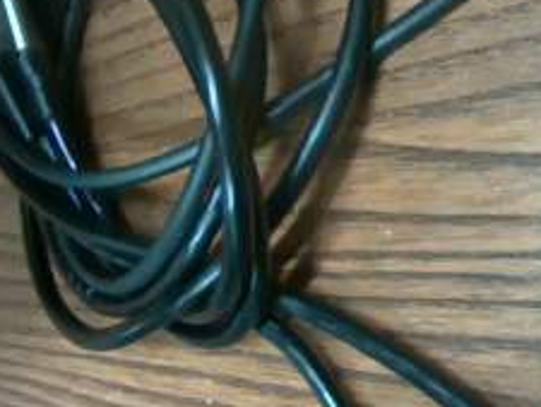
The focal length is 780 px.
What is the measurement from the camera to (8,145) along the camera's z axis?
0.621 ft

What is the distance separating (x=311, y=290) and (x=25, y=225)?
85mm

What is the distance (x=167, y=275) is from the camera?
154 mm

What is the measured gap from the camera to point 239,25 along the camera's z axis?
6.10 inches

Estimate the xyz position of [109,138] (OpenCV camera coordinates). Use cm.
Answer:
(-3.6, -1.5, 19.2)

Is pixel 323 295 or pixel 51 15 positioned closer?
pixel 323 295

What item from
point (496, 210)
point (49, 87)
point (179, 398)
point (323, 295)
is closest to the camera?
point (496, 210)

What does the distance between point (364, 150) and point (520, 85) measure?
0.033m

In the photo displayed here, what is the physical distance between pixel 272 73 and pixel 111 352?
2.98 inches

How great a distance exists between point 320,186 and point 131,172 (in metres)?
0.039

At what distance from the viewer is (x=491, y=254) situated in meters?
0.129

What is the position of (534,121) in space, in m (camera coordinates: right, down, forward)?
(0.044, -0.014, 0.126)

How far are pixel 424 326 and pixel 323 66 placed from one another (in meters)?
0.054

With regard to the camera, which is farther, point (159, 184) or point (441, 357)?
point (159, 184)

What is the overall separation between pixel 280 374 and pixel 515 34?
7.9 cm

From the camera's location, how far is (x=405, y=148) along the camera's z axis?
141 mm

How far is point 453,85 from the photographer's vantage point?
0.445 ft

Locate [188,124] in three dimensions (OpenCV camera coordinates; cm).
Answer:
(-1.7, -1.7, 17.6)

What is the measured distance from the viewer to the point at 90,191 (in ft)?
0.597

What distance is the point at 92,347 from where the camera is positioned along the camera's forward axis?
18.0 cm

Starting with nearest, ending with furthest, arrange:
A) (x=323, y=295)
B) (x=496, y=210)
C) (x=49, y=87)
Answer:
(x=496, y=210), (x=323, y=295), (x=49, y=87)

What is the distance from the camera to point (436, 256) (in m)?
0.136
